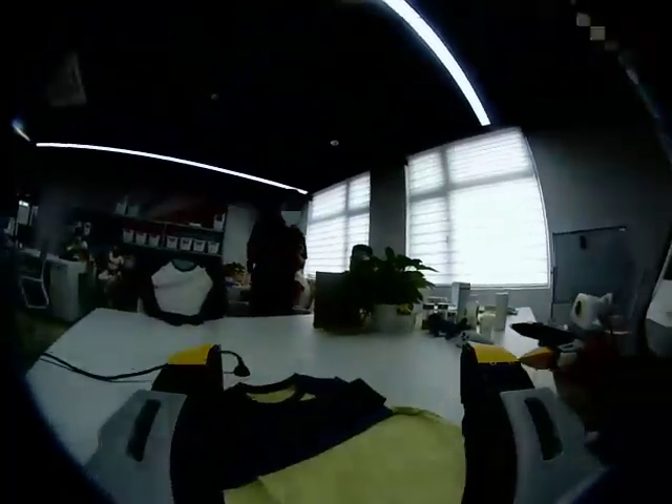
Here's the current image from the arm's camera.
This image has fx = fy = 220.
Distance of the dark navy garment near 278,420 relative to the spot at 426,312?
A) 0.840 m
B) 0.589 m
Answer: A
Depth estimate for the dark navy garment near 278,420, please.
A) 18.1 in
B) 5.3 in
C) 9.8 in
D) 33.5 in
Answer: C
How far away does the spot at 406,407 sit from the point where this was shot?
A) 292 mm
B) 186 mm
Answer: A
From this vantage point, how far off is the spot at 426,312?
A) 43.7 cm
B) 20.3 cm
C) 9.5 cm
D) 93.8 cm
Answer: D
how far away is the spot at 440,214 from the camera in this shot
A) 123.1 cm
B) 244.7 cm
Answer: B
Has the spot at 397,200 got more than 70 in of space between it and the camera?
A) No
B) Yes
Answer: B
